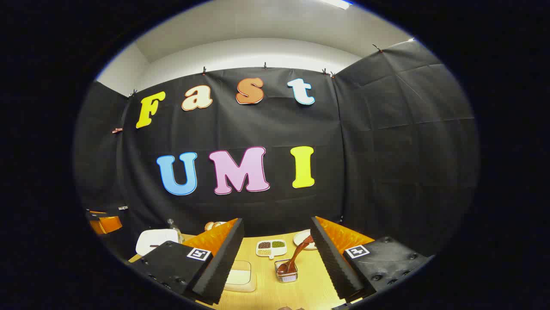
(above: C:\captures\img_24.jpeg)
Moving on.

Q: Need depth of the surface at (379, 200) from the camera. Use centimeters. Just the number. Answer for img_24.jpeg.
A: 70.3
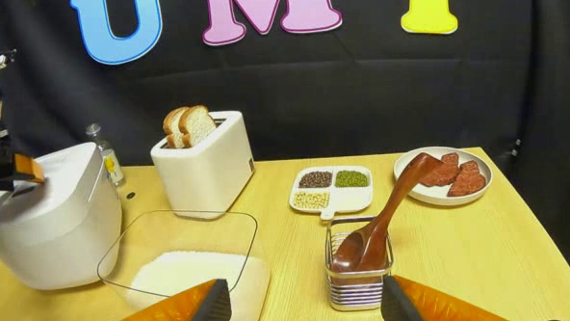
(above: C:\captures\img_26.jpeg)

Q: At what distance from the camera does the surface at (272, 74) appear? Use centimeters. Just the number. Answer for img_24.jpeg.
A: 101.5
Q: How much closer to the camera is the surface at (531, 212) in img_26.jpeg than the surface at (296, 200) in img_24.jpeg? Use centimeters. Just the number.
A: 48.8
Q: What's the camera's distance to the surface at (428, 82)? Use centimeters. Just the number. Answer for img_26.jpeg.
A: 74.1
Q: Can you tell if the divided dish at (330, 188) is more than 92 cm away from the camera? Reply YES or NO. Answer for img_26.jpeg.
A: NO.
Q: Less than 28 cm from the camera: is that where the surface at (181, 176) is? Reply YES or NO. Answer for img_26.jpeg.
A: NO.
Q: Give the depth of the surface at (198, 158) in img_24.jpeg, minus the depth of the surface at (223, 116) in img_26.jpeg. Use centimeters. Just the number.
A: 11.2
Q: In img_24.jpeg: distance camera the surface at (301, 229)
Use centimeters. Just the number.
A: 88.9
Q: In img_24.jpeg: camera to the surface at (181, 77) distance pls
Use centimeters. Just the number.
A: 72.3
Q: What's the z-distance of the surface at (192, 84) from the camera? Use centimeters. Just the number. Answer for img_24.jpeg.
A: 76.5
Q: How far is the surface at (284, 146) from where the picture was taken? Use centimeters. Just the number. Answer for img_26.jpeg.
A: 86.4
